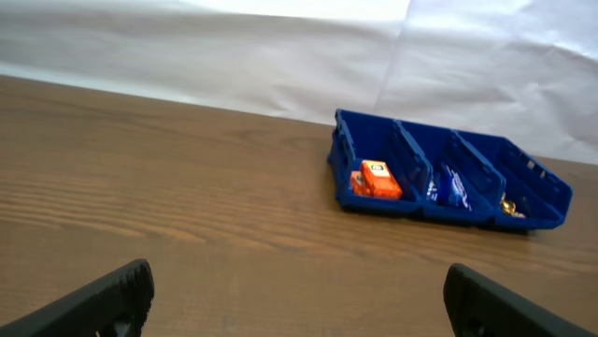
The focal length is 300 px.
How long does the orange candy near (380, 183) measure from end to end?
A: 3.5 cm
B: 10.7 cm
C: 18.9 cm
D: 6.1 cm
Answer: D
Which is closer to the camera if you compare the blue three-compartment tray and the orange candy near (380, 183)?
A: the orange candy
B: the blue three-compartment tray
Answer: A
